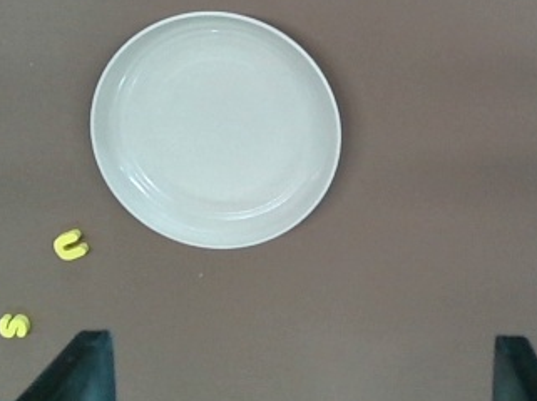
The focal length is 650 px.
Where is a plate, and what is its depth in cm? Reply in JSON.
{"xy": [216, 121], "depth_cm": 53.2}
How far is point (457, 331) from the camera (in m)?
0.596
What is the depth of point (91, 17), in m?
0.511
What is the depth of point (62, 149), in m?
0.542
